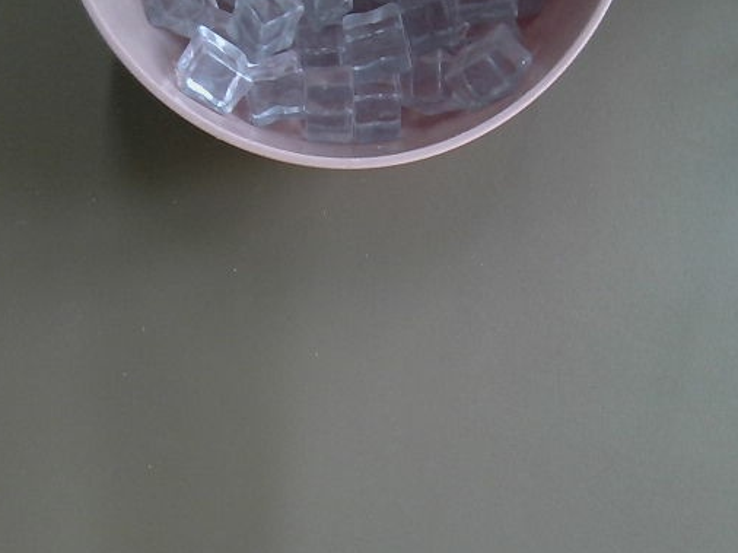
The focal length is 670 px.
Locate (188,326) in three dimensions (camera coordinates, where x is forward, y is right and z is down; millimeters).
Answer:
(330, -89, 24)

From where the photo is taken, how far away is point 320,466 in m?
0.34

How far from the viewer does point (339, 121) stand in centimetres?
27.9

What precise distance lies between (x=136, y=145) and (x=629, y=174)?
0.24 m

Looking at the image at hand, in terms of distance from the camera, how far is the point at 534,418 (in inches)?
13.20

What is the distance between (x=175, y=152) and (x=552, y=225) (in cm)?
18.5

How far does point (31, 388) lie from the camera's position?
13.01 inches

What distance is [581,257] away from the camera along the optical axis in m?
0.33

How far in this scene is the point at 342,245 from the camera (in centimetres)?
32.9

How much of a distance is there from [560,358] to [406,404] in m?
0.08

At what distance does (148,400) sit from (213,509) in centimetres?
6.4

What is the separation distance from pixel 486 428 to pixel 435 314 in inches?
2.47

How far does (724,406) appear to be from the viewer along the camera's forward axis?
1.104 feet

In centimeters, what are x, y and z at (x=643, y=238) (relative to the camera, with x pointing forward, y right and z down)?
(33.1, 13.4, -1.8)

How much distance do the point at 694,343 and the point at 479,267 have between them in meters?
0.11

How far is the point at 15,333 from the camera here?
32.9 centimetres

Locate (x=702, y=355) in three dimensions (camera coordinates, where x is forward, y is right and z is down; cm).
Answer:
(33.5, 16.4, 3.9)

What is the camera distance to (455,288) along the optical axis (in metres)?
0.33
